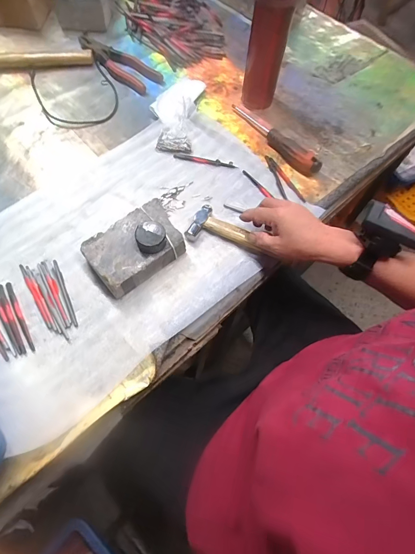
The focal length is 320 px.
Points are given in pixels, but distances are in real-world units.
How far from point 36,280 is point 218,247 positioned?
0.827ft

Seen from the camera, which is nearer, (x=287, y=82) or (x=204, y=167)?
(x=204, y=167)

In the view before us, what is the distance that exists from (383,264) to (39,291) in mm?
429

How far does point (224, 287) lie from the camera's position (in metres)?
0.44

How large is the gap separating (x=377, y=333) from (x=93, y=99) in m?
0.62

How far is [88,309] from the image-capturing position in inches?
16.65

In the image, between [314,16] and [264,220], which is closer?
[264,220]

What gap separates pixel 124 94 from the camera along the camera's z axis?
0.61m

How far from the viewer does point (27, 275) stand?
43.7 cm

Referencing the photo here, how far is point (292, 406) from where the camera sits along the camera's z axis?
0.28 meters

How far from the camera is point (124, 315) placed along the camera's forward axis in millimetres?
420

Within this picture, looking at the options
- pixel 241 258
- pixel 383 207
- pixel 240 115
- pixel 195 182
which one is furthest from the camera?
pixel 240 115

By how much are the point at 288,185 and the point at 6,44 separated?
2.225 feet

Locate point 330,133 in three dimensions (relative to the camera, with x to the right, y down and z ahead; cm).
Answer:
(22.0, -25.5, 57.7)

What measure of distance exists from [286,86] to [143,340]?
0.55m

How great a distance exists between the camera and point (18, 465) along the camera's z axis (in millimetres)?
344

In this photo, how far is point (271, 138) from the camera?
553 millimetres

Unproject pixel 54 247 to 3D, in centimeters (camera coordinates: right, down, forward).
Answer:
(-21.5, -4.1, 45.5)

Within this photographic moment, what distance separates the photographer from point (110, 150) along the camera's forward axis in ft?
1.79

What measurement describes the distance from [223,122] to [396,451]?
0.55m

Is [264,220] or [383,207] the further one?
[264,220]

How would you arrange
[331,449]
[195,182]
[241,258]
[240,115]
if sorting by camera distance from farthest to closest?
[240,115]
[195,182]
[241,258]
[331,449]

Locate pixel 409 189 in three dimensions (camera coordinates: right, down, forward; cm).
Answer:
(56.5, -24.6, 90.5)
